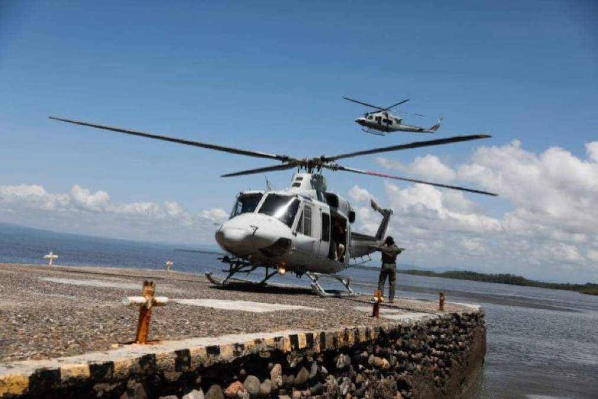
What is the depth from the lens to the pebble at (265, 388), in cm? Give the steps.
Edge pixels: (267, 378), (265, 397)
Physical size across the view ≈ 24.1 cm
Size in the image = √((267 - 265)² + (397 - 378)²) = 19 px
Focal length ≈ 540 px
Depth = focal length · physical size / size in the image = 540 · 24.1 / 19 = 684.9 cm
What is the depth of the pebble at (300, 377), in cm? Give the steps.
Edge pixels: (307, 369), (295, 385)
Physical size across the view ≈ 28.7 cm
Size in the image = √((307 - 295)² + (385 - 369)²) = 20 px
Depth = focal length · physical size / size in the image = 540 · 28.7 / 20 = 774.9 cm
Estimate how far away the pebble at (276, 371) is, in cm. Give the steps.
Edge pixels: (276, 363), (276, 381)
Physical size across the view ≈ 24.5 cm
Size in the image = 381 - 363 = 18 px
Depth = focal length · physical size / size in the image = 540 · 24.5 / 18 = 735.0 cm
